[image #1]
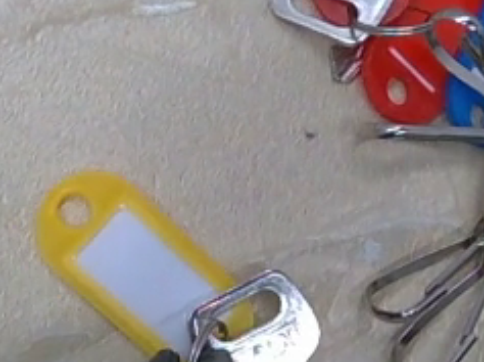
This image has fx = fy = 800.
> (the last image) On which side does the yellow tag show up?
left
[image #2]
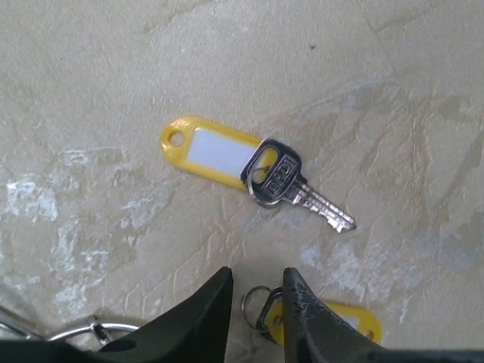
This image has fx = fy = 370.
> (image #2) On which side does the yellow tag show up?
right
